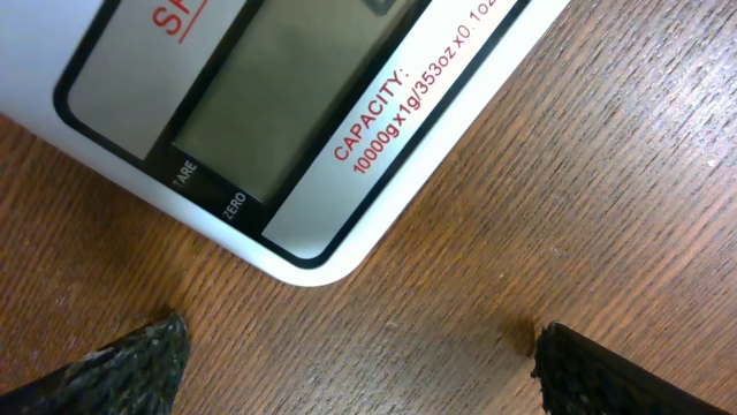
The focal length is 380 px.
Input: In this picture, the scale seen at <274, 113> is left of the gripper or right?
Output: Left
